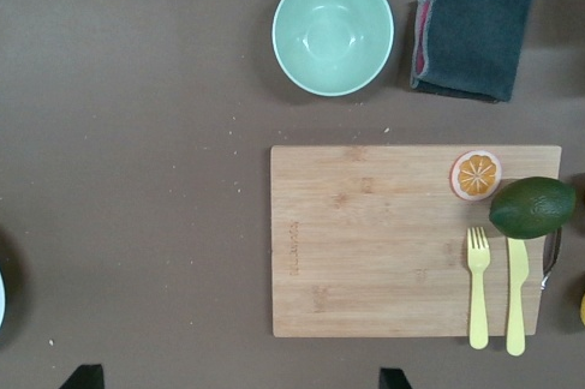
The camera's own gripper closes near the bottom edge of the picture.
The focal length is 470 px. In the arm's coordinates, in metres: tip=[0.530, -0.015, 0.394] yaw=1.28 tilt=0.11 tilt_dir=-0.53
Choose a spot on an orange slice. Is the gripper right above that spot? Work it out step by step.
Orange slice: pixel (475, 177)
Spot straight below the gripper: (272, 189)
Gap right in the image ≈ 0.230 m
Gap up in the image ≈ 0.014 m
Image right, in the arm's axes = (cos(yaw), sin(yaw)) = (cos(1.28), sin(1.28)) = (0.287, 0.958)
Image up, in the arm's axes = (-sin(yaw), cos(yaw)) = (-0.958, 0.287)
Move = gap right × image right + gap up × image up = 0.230 × (0.287, 0.958) + 0.014 × (-0.958, 0.287) = (0.053, 0.224) m
New position = tip + move = (0.530, -0.015) + (0.053, 0.224) = (0.583, 0.209) m
Distance to move = √(0.053² + 0.224²) = 0.230 m
Lined up (within 0.02 m)? 0.230 ≥ 0.02, so no
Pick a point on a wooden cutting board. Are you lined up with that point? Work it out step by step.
Wooden cutting board: pixel (371, 222)
Spot straight below the gripper: (272, 189)
Gap right in the image ≈ 0.116 m
Gap up in the image ≈ -0.040 m
Image right, in the arm's axes = (cos(yaw), sin(yaw)) = (cos(1.28), sin(1.28)) = (0.287, 0.958)
Image up, in the arm's axes = (-sin(yaw), cos(yaw)) = (-0.958, 0.287)
Move = gap right × image right + gap up × image up = 0.116 × (0.287, 0.958) + (-0.040) × (-0.958, 0.287) = (0.072, 0.100) m
New position = tip + move = (0.530, -0.015) + (0.072, 0.100) = (0.602, 0.085) m
Distance to move = √(0.072² + 0.100²) = 0.123 m
Lined up (within 0.02 m)? 0.123 ≥ 0.02, so no
